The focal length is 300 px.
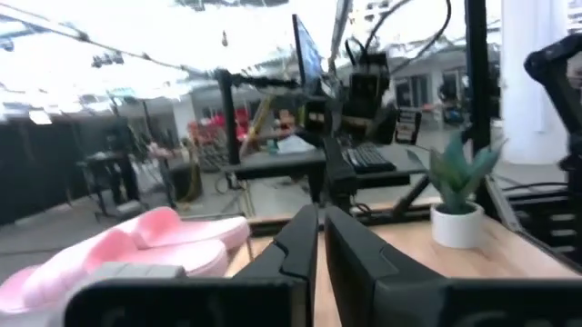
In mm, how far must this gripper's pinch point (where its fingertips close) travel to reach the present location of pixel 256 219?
906

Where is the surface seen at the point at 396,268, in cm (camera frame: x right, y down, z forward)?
(2.2, 2.2, 6.2)

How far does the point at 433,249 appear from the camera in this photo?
0.651 m

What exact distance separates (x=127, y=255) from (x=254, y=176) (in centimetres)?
91.0

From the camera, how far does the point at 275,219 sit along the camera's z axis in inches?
37.88

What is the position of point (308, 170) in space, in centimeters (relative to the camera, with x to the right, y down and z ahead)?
(6.1, 1.6, 120.2)

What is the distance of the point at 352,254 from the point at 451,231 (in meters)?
0.668

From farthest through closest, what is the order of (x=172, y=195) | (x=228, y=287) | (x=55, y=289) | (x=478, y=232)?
1. (x=172, y=195)
2. (x=478, y=232)
3. (x=55, y=289)
4. (x=228, y=287)

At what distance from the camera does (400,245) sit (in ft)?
2.252

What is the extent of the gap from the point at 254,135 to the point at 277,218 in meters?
0.674

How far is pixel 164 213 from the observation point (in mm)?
459

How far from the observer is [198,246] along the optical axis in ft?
1.241

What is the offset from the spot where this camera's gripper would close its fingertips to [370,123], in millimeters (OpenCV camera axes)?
(111, -88, 356)

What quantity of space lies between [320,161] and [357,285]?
1124 mm

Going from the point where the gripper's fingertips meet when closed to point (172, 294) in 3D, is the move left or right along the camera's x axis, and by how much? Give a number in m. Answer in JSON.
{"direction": "left", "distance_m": 0.025}

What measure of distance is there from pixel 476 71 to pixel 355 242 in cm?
80.8

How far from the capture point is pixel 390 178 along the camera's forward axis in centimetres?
113.1

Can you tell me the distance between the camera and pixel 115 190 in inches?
181.91

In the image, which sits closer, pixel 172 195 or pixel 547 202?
pixel 547 202

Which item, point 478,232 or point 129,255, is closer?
point 129,255

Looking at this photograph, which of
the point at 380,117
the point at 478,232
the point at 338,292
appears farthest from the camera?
the point at 478,232

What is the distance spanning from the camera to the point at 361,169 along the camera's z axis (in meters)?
1.188

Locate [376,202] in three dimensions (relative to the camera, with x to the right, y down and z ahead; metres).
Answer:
(0.263, 0.113, 0.933)

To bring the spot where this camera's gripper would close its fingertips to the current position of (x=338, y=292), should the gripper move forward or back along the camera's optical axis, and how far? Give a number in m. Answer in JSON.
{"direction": "back", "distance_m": 0.028}

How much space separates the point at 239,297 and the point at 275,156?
1.357m

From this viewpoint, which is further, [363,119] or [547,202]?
[547,202]

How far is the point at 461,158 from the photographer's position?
655mm
